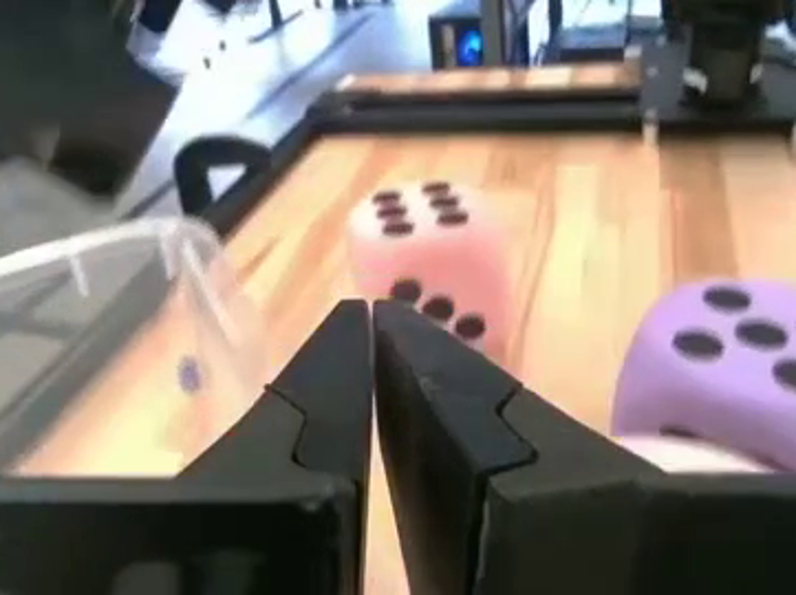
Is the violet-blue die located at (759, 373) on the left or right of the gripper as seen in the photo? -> right
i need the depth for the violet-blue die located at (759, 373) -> roughly 246 millimeters
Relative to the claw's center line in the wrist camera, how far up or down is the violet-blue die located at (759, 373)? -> down by 83 millimeters
